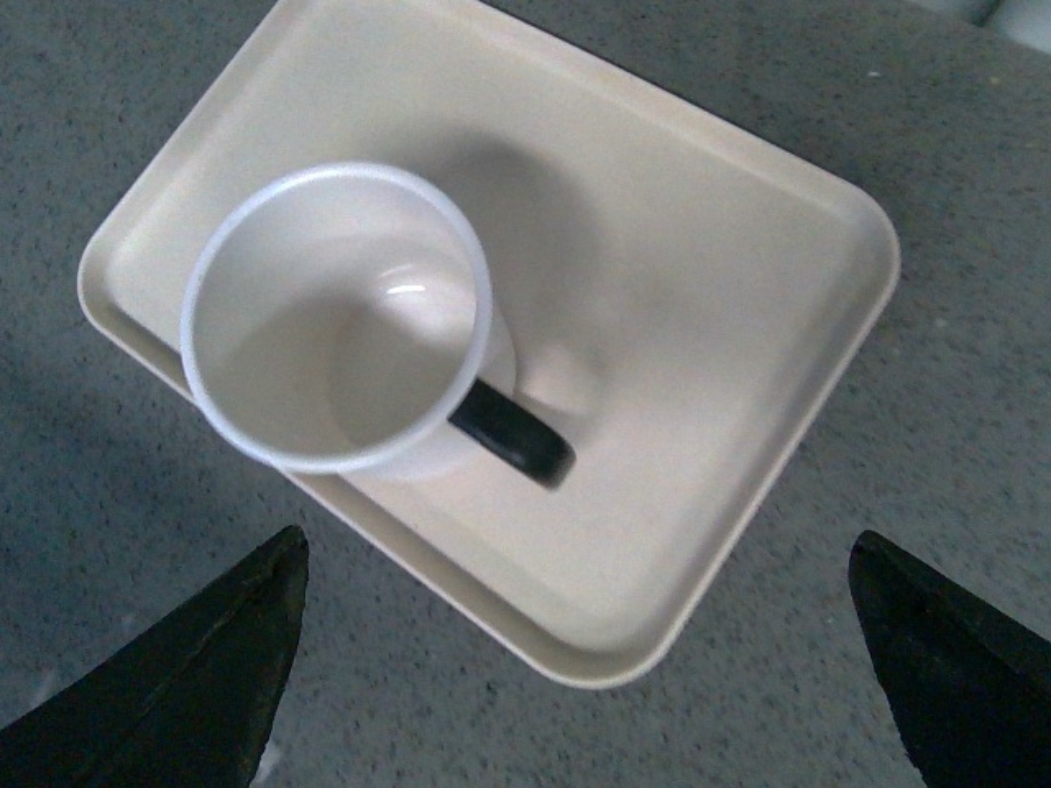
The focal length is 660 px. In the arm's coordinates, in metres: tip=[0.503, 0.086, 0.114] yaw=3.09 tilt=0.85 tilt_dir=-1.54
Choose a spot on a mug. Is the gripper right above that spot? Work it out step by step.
Mug: pixel (340, 332)
Where the gripper would land: (578, 591)
Gap right in the image ≈ -0.100 m
Gap up in the image ≈ 0.105 m
Image right, in the arm's axes = (cos(yaw), sin(yaw)) = (cos(3.09), sin(3.09)) = (-0.999, 0.052)
Image up, in the arm's axes = (-sin(yaw), cos(yaw)) = (-0.052, -0.999)
Move = gap right × image right + gap up × image up = -0.100 × (-0.999, 0.052) + 0.105 × (-0.052, -0.999) = (0.094, -0.110) m
Goal = tip + move = (0.503, 0.086) + (0.094, -0.110) = (0.597, -0.024) m
Length of the move = √(0.094² + (-0.110)²) = 0.145 m
Lined up (within 0.02 m)? 0.145 ≥ 0.02, so no
